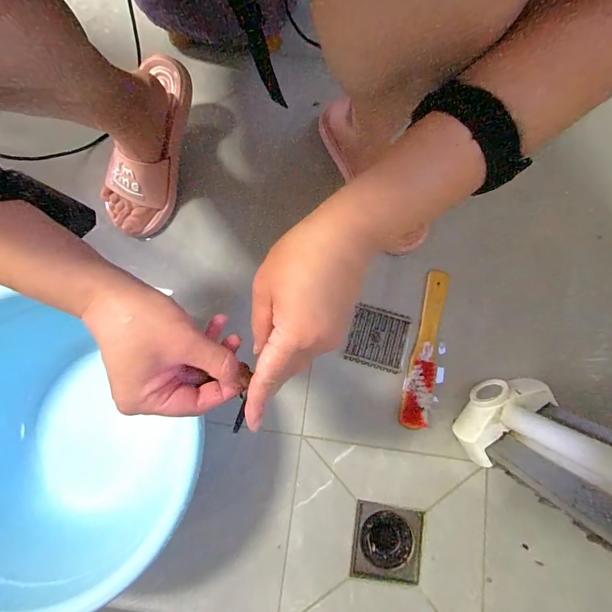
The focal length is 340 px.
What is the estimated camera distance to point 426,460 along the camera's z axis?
1.599ft

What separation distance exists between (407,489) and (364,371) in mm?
176

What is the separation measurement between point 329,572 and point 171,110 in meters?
0.706

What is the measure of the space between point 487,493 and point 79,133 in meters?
0.975

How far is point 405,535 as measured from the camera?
1.586 ft

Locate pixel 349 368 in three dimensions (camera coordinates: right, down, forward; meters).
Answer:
(0.066, 0.094, 0.511)

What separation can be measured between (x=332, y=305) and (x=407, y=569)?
472 millimetres

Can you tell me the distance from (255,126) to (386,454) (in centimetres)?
58.2

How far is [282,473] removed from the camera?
491 millimetres

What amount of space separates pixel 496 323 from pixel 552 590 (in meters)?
0.365

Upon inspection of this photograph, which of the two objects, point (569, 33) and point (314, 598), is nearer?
point (569, 33)

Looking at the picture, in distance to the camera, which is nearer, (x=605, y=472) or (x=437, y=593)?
(x=605, y=472)

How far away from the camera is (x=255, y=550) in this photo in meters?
0.468

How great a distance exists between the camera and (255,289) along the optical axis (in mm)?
226

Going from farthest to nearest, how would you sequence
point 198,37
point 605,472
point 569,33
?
point 198,37 > point 605,472 > point 569,33

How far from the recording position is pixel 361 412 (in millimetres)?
503

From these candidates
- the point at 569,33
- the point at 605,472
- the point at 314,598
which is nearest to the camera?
the point at 569,33

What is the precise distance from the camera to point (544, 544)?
46.0 centimetres

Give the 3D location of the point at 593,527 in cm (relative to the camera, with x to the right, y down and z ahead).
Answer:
(25.4, 19.6, 29.8)

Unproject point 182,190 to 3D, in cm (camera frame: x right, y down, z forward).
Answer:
(-20.4, -19.0, 55.4)

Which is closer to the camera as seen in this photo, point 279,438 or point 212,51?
point 279,438

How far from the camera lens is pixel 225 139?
1.917 ft

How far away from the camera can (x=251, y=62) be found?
0.578 meters
